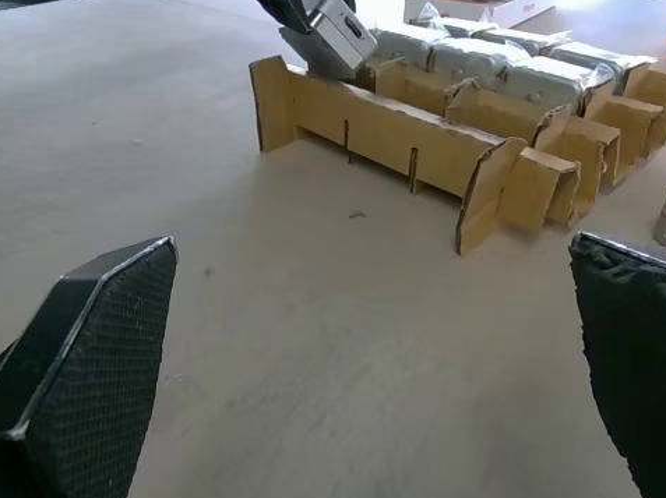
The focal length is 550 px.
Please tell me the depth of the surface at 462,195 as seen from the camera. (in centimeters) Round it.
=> 24 cm
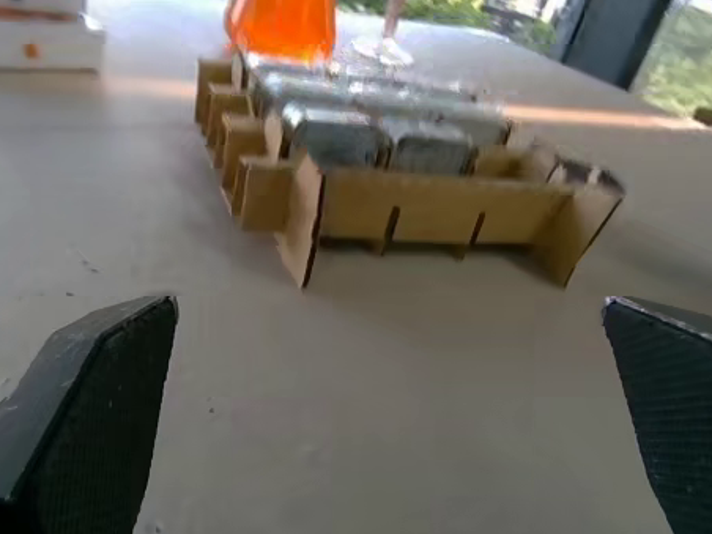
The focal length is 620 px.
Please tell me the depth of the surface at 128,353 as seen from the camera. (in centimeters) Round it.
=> 8 cm
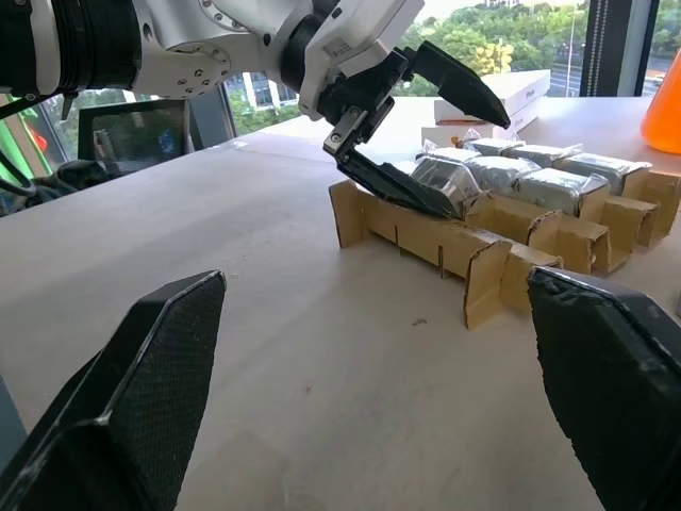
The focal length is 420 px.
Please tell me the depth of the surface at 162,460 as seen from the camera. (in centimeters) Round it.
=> 7 cm
